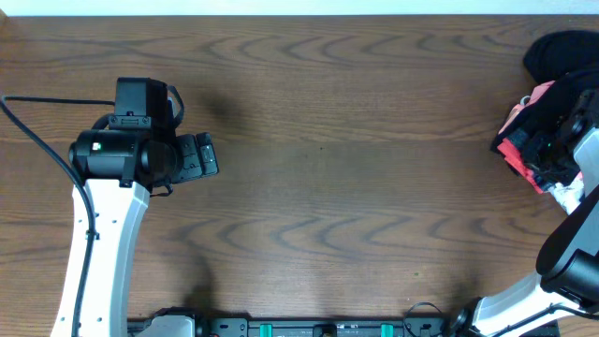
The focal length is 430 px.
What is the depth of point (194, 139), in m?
0.63
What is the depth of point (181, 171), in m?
0.63
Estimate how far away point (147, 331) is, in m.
0.59
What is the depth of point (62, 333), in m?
0.39
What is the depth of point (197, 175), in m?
0.63
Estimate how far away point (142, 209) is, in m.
0.47
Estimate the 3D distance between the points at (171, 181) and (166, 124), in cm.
11.0
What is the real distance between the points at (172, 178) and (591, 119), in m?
0.62
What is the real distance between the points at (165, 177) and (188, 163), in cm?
5.4
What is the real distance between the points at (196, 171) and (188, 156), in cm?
2.5
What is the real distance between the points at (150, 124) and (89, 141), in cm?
7.5
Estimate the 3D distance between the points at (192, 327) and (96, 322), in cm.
30.7
